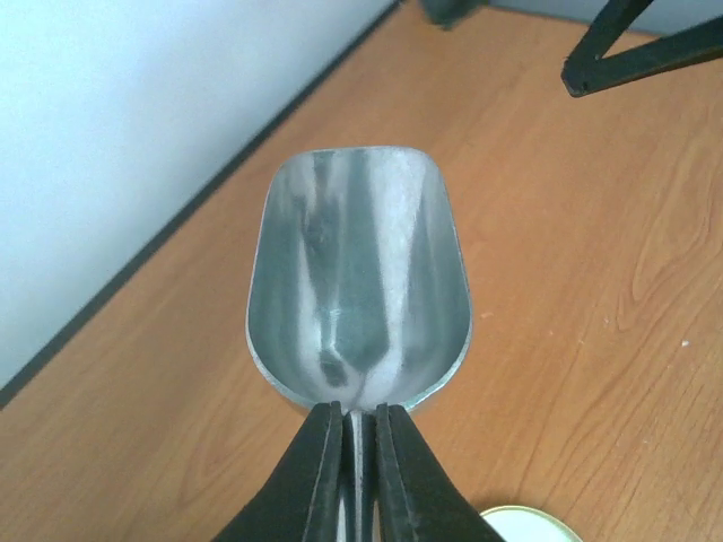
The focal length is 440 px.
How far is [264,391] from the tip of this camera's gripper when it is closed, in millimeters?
260

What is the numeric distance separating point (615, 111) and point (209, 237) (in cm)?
40.4

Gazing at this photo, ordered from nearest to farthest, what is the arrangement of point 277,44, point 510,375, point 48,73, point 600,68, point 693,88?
point 600,68 < point 510,375 < point 48,73 < point 693,88 < point 277,44

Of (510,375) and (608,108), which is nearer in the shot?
(510,375)

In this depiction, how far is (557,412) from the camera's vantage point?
11.31 inches

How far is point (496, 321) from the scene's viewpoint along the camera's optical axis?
328 millimetres

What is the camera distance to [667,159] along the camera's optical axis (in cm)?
36.9

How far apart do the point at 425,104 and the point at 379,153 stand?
14.20 inches

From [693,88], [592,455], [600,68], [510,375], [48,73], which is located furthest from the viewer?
[693,88]

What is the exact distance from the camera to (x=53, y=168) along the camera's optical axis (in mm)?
363

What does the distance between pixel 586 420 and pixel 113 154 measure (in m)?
0.436

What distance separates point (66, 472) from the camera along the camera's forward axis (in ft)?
1.110

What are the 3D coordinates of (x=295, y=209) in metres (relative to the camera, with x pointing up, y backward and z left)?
(0.021, -0.143, 0.020)

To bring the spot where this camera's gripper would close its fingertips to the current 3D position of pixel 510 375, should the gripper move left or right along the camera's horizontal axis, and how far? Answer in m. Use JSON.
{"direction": "right", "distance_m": 0.105}

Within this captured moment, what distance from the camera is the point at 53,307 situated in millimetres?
418

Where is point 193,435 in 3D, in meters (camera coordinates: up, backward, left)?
(-0.122, -0.332, 0.123)

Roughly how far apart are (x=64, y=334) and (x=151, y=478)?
7.71 inches

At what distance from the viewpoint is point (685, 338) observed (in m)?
0.294

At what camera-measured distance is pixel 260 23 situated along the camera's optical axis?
0.456 metres

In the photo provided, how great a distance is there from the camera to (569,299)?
0.324 meters

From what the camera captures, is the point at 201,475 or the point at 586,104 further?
the point at 586,104

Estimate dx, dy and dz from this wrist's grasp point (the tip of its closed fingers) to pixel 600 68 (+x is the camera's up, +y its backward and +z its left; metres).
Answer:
(0.121, -0.090, -0.102)

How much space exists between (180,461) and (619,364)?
0.318 m

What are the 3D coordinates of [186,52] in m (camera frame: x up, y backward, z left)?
(0.206, -0.407, 0.158)

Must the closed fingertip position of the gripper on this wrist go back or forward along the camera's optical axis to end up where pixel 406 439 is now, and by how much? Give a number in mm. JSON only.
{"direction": "back", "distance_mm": 22}

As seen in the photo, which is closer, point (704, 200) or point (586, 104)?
point (704, 200)

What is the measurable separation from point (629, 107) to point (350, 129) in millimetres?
268
